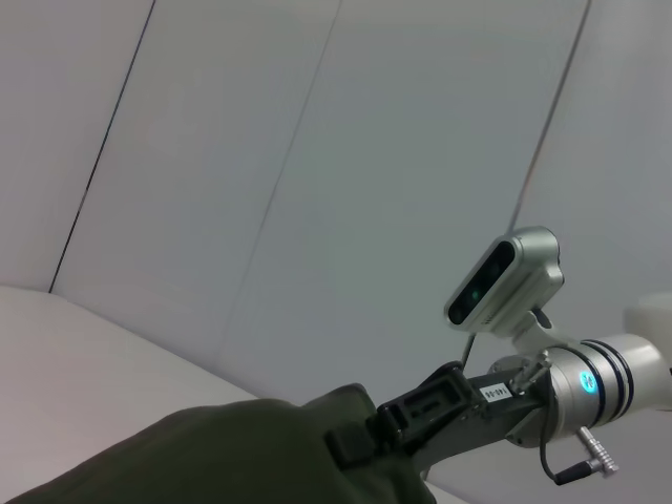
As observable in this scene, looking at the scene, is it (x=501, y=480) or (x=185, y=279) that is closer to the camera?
(x=501, y=480)

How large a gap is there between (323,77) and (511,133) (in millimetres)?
327

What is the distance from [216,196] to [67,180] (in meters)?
0.304

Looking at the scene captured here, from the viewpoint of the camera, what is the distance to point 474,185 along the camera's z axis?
35.67 inches

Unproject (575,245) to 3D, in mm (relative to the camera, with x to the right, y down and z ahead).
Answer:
(320, -14, 834)

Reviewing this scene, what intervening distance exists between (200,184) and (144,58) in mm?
293

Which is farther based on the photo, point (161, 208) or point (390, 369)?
point (161, 208)

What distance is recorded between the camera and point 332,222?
999 millimetres

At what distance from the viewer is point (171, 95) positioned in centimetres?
118.2

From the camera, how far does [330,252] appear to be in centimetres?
99.4

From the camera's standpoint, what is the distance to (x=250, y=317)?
104.2 cm

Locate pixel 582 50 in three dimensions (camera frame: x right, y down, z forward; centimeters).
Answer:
(34.2, -27.7, 87.1)

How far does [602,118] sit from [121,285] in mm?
837

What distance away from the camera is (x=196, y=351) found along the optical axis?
1078 millimetres

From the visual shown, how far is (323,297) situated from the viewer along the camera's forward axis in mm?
987

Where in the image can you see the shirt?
(211, 457)

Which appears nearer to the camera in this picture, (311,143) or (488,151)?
(488,151)

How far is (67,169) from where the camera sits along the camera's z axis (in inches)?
46.74
